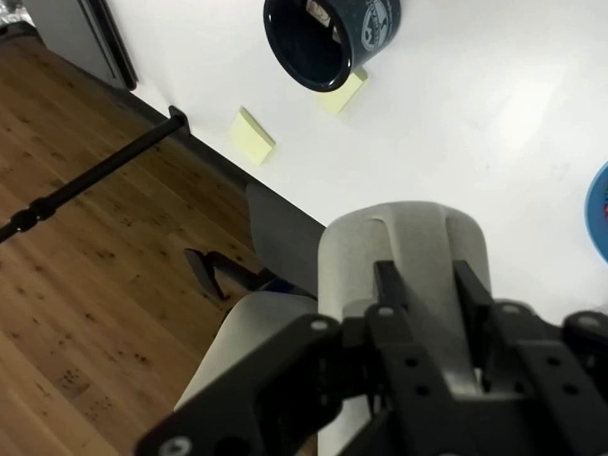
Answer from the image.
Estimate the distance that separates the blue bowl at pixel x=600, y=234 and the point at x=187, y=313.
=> 222.5 cm.
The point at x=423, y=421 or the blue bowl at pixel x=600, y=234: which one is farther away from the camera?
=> The blue bowl at pixel x=600, y=234.
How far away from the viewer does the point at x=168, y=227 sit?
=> 269.5 cm.
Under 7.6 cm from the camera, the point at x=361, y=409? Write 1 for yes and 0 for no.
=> 0
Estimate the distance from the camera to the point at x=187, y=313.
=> 239.6 cm.
